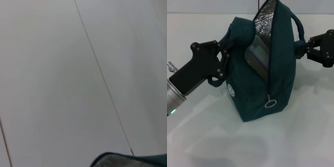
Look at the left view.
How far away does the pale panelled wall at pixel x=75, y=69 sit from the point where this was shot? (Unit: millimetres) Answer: About 634 millimetres.
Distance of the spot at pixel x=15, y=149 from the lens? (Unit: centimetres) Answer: About 42.9 centimetres.
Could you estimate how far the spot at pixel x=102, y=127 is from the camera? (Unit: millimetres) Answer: About 618 millimetres.
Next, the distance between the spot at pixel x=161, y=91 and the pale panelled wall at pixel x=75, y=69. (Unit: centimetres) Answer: About 48.8 centimetres.
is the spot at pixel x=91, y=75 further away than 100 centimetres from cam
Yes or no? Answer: No.
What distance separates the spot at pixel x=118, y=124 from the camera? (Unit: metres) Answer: About 0.670 metres.
